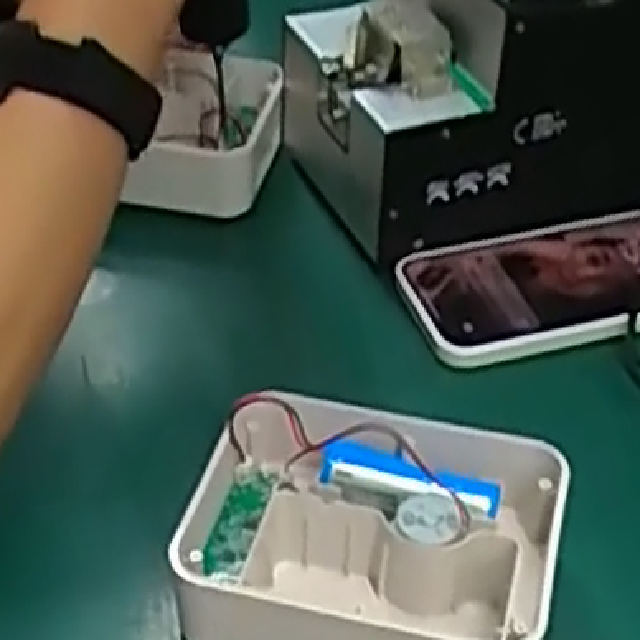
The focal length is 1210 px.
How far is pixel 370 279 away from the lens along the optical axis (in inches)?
23.92

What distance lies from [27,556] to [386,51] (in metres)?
0.28

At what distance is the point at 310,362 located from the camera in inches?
23.48

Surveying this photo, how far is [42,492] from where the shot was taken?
492mm

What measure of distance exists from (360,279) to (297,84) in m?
0.12

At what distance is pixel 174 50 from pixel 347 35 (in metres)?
0.10

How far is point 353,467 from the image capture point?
45.3cm

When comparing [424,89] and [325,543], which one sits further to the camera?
[424,89]

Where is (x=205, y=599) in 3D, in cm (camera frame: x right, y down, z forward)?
(-3.9, 9.4, 40.4)

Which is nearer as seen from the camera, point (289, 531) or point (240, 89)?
point (289, 531)

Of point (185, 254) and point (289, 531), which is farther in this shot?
point (185, 254)

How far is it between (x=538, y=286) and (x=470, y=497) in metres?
0.17

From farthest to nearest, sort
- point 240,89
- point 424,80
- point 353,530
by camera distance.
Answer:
point 240,89
point 424,80
point 353,530

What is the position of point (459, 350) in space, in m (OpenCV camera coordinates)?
(0.062, 0.014, 0.539)

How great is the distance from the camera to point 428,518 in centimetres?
42.4

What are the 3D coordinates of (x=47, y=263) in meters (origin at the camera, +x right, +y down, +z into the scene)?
(-0.091, -0.019, 0.400)

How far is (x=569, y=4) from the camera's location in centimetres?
53.7

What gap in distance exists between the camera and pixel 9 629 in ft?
1.43

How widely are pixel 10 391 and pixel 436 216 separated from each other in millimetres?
247

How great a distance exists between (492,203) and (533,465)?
0.585 ft

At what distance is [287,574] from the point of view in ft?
1.46

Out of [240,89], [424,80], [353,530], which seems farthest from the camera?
[240,89]

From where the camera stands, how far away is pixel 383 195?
56.4cm
